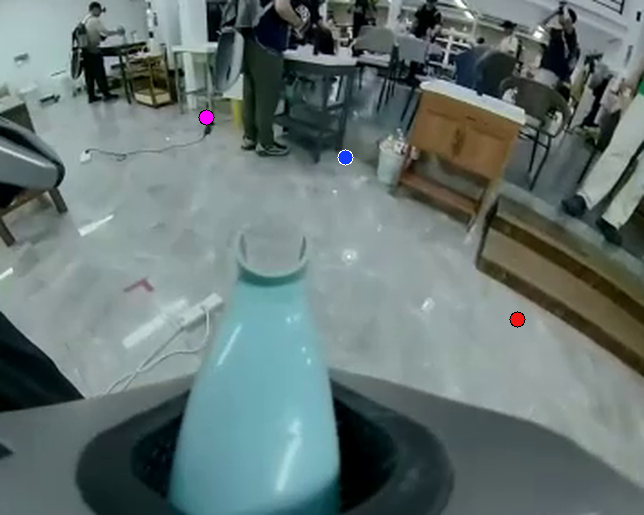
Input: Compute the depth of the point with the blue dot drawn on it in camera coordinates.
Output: 7 feet
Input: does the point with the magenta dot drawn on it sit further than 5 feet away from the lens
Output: yes
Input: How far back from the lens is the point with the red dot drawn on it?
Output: 4 feet
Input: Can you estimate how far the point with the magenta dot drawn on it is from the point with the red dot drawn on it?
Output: 11 feet
